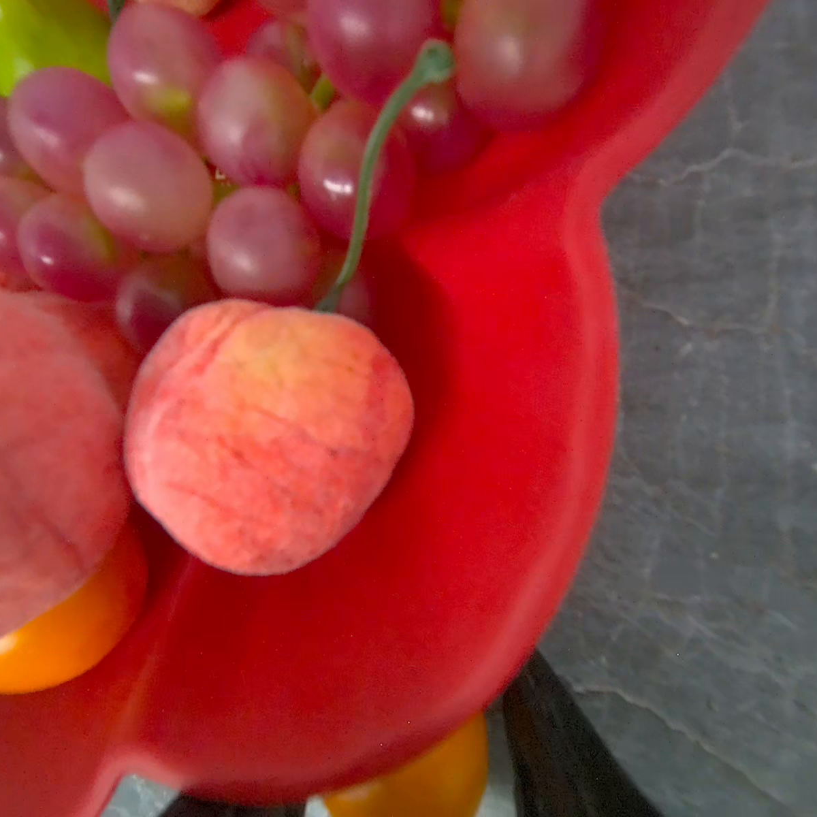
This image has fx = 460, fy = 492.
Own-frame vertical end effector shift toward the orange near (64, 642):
Up.
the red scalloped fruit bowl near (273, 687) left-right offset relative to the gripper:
0.018m to the left.
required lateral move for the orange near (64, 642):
Left.
